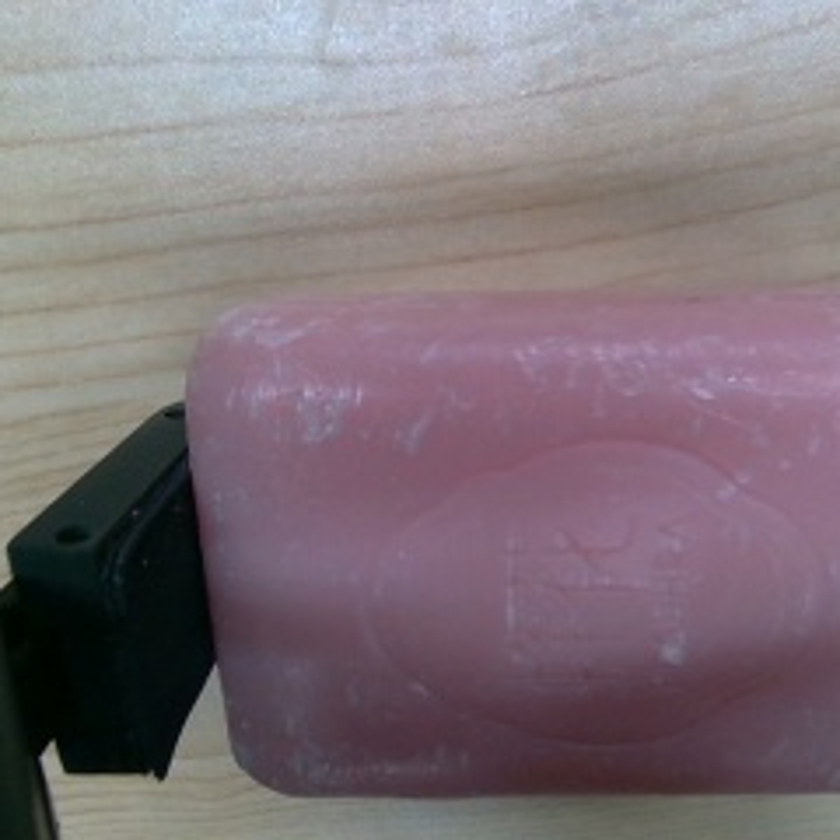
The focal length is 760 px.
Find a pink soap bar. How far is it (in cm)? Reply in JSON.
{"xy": [596, 516], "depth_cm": 7.0}
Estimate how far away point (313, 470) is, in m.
0.07
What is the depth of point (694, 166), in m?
0.09
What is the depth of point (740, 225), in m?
0.10
